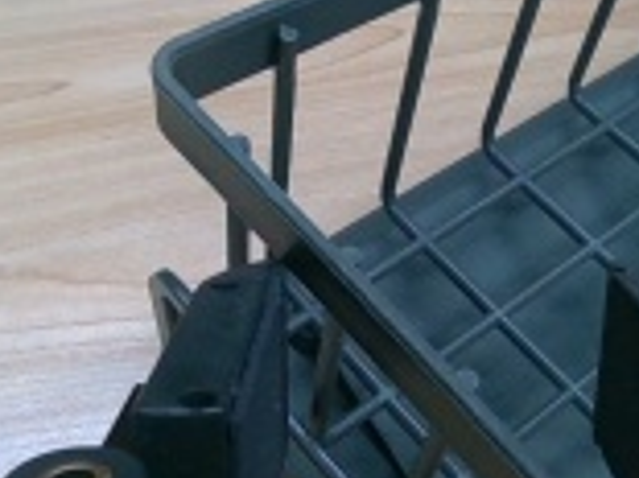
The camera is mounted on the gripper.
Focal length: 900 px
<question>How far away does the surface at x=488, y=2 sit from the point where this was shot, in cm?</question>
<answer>Somewhere near 28.4 cm.</answer>
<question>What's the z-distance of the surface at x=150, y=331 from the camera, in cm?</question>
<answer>The camera is 20.5 cm from the surface at x=150, y=331.</answer>
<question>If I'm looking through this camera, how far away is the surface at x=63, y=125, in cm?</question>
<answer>Roughly 23.8 cm from the viewpoint.</answer>
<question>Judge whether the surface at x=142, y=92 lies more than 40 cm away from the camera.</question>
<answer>No.</answer>
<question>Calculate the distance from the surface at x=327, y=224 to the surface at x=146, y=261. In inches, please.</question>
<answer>Just about 1.8 in.</answer>
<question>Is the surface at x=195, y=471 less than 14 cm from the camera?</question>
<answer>Yes.</answer>
